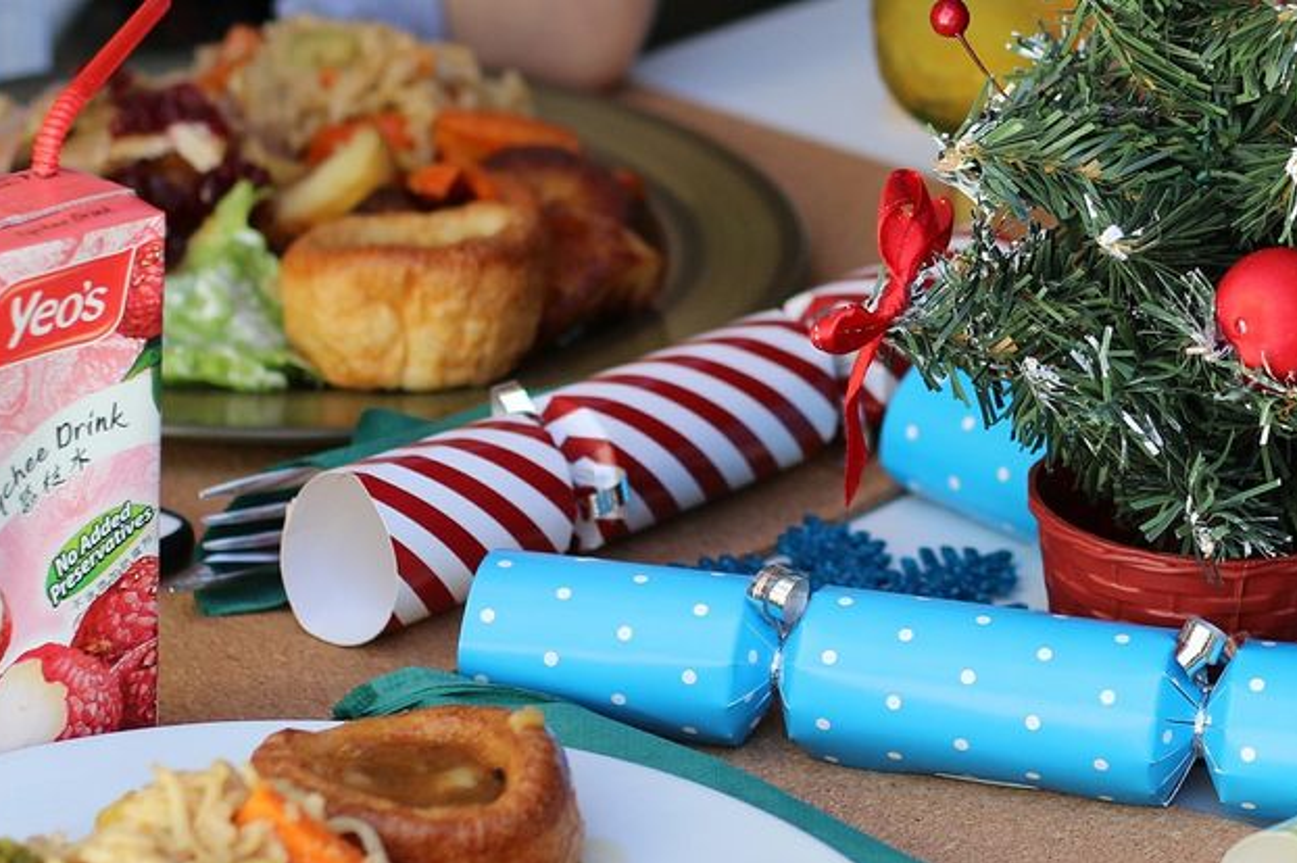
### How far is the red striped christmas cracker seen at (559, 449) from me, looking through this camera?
The camera sees the red striped christmas cracker seen at (559, 449) at a depth of 1012 millimetres.

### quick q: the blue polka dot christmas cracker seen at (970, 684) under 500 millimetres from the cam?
no

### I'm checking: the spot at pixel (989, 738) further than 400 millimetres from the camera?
yes

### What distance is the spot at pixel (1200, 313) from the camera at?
The spot at pixel (1200, 313) is at a depth of 843 millimetres.

